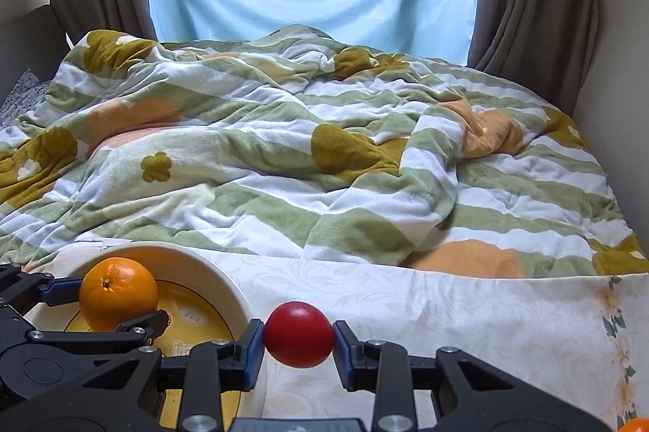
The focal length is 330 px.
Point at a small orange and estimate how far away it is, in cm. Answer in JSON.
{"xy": [119, 291], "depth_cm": 19.0}
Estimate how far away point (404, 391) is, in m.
0.069
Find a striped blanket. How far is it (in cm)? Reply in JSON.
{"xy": [295, 142], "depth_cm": 57.0}
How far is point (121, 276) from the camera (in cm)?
19.6
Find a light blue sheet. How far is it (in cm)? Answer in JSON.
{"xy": [424, 15], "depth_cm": 96.3}
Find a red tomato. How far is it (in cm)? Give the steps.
Location: (297, 336)
Opposite edges: (267, 319), (330, 351)
Size in pixels = sqrt((330 - 267)**2 + (351 - 319)**2) = 71 px
Actual size ~ 2.8 cm
Distance = focal length * actual size / size in pixels = 330 * 2.8 / 71 = 13.0 cm
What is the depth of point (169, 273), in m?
0.235
